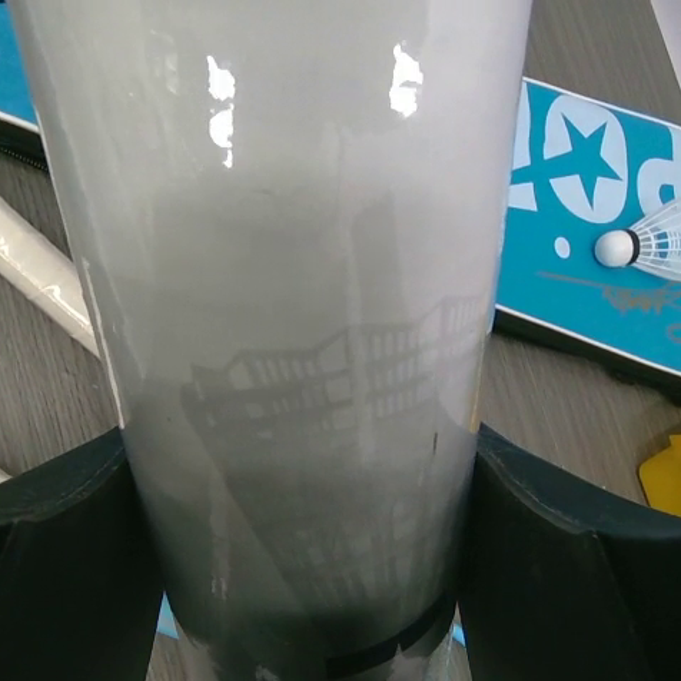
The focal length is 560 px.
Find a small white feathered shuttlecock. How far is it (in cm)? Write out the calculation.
Location: (673, 243)
Edge pixels: (645, 217), (677, 281)
Span in the image = √((677 − 645)² + (281 − 217)²) = 72 px
Actual span ≈ 5.5 cm
Depth = focal length × actual span / span in the image = 560 × 5.5 / 72 = 42.8 cm
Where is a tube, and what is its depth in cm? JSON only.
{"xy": [282, 172], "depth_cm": 6.0}
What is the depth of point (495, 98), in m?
0.069
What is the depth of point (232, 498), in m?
0.078
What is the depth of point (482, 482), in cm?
10.2
